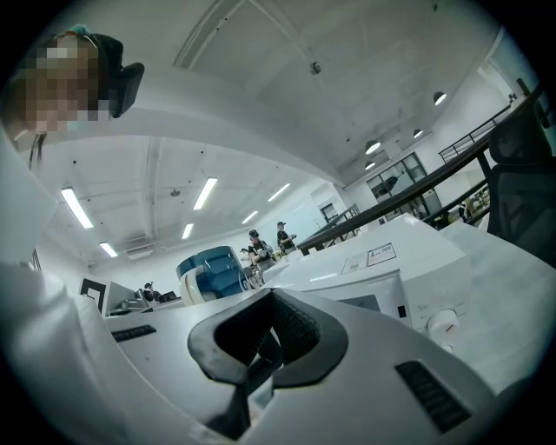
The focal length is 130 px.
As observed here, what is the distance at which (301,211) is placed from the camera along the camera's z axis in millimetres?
5217

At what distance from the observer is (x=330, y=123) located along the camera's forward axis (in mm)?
2758

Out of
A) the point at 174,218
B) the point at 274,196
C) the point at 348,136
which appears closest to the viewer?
the point at 348,136

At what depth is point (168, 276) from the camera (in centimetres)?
382.4

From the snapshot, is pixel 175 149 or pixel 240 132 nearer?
pixel 240 132

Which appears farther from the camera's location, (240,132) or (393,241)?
(240,132)

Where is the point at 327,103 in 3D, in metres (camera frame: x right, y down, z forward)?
(1.118, -2.610, 2.191)

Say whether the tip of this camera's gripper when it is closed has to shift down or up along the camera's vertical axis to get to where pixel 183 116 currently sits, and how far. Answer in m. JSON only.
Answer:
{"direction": "up", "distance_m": 0.829}

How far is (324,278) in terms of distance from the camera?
22.5cm

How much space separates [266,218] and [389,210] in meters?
5.35

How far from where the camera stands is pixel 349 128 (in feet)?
10.02

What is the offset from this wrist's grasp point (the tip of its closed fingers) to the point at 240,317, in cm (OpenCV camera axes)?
(-1.5, 0.3, -4.0)

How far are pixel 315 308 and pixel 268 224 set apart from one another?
567.1 cm

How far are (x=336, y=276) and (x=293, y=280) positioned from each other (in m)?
0.13

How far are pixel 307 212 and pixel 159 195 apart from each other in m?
4.95

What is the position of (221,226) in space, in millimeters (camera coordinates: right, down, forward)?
(-2518, 157, 5675)

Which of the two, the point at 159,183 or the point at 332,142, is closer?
the point at 159,183

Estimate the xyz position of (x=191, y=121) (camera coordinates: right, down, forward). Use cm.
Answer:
(-65.2, -77.9, 75.2)

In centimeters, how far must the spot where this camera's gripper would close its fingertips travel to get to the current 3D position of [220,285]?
5.5

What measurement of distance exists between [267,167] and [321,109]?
230.3 centimetres

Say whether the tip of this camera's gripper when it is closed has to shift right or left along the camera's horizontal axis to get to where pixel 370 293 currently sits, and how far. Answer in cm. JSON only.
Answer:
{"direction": "right", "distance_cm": 13.9}

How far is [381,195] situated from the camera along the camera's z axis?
4.75 m

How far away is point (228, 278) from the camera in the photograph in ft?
0.44

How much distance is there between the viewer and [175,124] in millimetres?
690

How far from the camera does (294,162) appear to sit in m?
2.08

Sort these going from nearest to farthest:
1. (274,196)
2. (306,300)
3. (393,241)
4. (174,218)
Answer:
1. (306,300)
2. (393,241)
3. (174,218)
4. (274,196)

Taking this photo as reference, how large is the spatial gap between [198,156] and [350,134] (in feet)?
14.16
